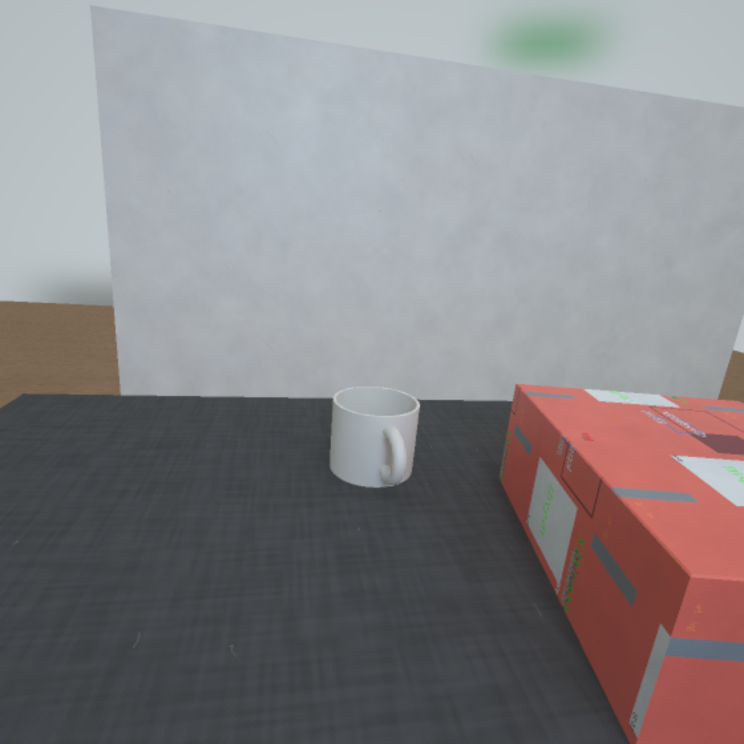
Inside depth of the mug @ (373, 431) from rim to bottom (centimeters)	5.7 cm
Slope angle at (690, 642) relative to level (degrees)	90 deg
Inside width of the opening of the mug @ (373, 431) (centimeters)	6.8 cm
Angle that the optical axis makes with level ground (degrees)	17 deg
